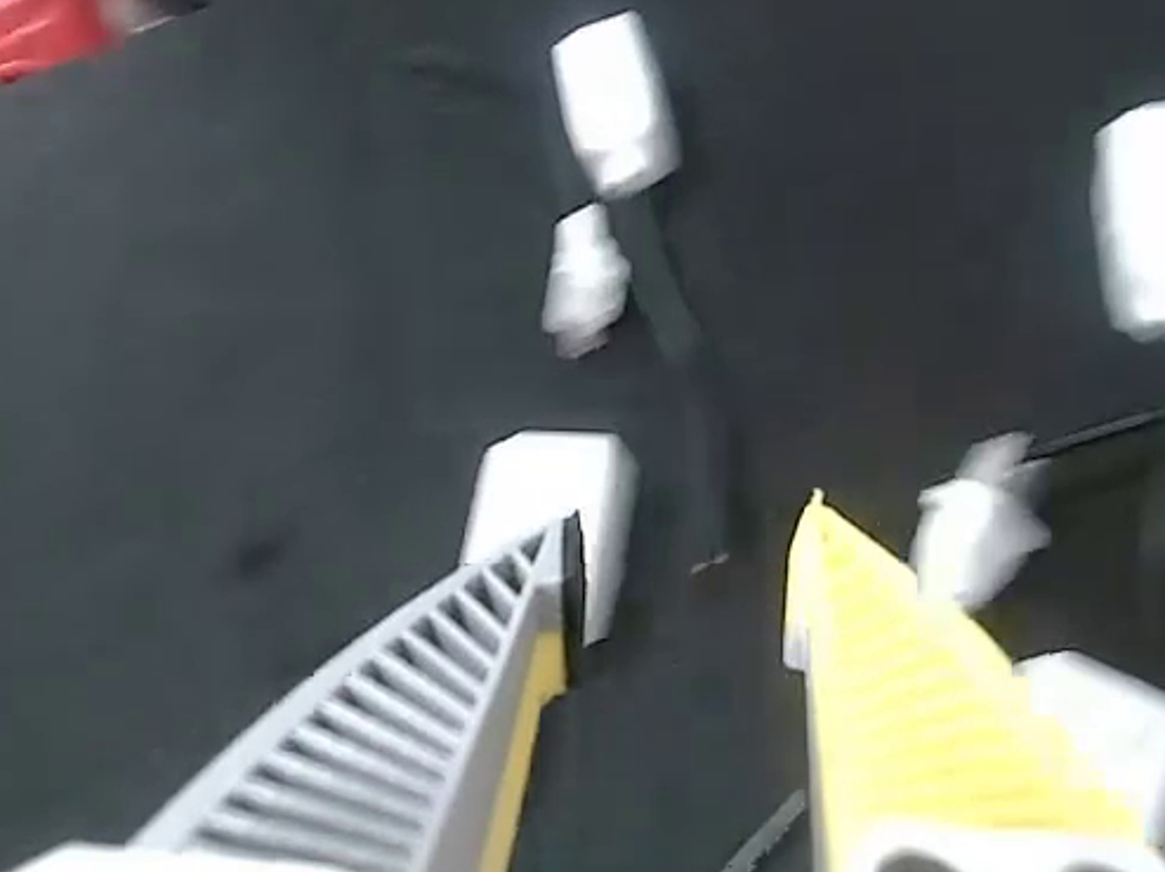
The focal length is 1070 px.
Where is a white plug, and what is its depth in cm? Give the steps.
Position in the image: (614, 104)
Opposite edges: (564, 124), (665, 91)
Span in the image = √((665 - 564)² + (124 - 91)²) = 106 px
Actual span ≈ 3.6 cm
Distance = focal length × actual span / span in the image = 1070 × 3.6 / 106 = 36.3 cm
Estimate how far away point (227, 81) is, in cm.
42.7
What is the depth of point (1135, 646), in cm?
22.8
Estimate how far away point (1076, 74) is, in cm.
31.1
